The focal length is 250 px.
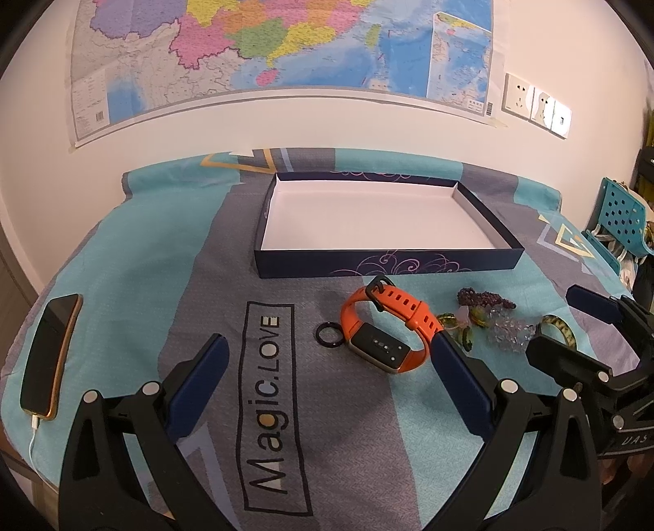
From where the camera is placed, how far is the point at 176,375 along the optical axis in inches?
2.77

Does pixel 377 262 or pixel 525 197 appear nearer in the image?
pixel 377 262

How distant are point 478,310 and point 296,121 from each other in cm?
38.8

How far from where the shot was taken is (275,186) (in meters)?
0.336

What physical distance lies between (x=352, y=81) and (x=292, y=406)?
44.4 cm

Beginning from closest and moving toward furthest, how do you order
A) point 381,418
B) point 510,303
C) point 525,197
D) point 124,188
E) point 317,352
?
point 381,418 < point 317,352 < point 510,303 < point 124,188 < point 525,197

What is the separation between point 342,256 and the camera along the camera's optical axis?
21.5cm

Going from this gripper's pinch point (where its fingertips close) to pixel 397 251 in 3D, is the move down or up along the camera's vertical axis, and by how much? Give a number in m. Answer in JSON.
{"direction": "up", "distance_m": 0.045}

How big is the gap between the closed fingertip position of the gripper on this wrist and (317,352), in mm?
51

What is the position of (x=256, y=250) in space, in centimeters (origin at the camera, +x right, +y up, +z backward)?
(-6.1, 1.1, -20.5)

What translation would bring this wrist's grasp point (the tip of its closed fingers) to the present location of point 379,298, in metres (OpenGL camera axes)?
(0.029, 0.015, -0.007)

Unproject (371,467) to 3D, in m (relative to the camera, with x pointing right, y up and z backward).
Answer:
(0.025, -0.119, -0.109)

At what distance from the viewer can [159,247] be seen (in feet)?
0.830

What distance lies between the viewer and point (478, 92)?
33.4 cm

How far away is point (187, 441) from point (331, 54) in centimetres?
49.8

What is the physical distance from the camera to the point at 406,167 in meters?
0.417

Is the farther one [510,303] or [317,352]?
[510,303]

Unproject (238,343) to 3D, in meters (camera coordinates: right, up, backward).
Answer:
(-0.067, -0.059, -0.171)

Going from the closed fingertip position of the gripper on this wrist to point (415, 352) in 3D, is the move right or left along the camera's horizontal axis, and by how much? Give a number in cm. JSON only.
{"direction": "right", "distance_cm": 6.1}

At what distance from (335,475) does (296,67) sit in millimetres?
491

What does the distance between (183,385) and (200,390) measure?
0.011 metres

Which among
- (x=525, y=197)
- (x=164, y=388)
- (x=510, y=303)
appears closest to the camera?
(x=164, y=388)

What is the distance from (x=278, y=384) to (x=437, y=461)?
116 mm

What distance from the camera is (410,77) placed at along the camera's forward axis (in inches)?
12.97

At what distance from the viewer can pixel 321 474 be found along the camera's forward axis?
105 mm

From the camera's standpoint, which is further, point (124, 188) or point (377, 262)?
point (124, 188)

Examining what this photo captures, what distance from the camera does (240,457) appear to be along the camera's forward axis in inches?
4.21
